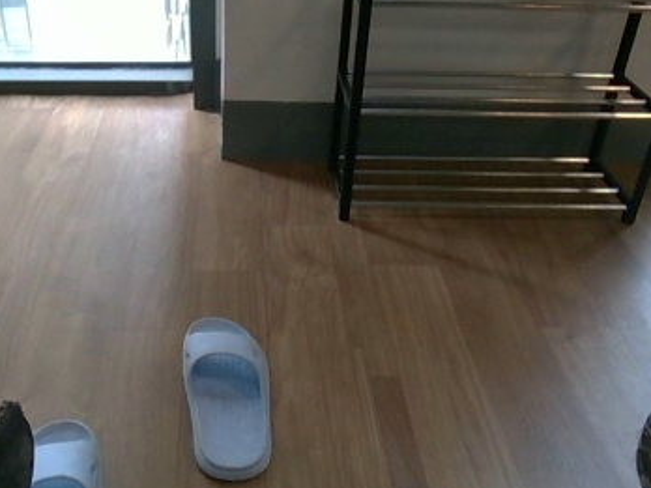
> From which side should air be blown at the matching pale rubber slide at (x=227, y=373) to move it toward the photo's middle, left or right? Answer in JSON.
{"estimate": "left"}
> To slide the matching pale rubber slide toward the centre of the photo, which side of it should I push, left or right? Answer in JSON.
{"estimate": "left"}
